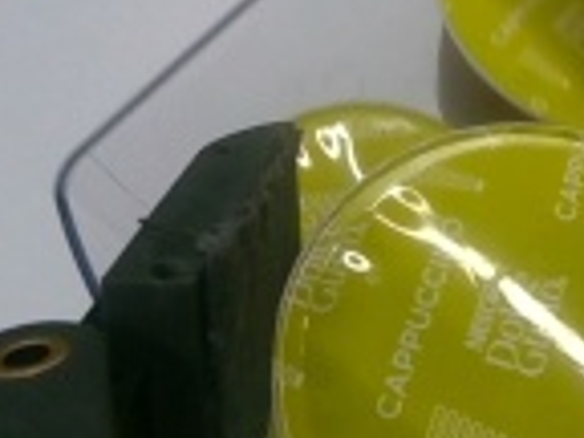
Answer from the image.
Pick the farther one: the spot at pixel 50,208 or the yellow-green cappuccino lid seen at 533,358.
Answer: The spot at pixel 50,208.
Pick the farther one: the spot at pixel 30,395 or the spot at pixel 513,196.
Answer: The spot at pixel 513,196.
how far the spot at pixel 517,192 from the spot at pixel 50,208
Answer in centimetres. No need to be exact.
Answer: About 23 centimeters.
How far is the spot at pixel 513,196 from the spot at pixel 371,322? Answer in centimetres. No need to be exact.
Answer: About 2 centimeters.
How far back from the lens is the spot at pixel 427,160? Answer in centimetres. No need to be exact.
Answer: About 9 centimeters.
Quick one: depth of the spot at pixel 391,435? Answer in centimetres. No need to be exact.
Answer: About 8 centimeters.
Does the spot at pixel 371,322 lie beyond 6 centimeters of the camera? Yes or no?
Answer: Yes.
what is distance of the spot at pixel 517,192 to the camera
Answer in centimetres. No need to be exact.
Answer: About 9 centimeters.
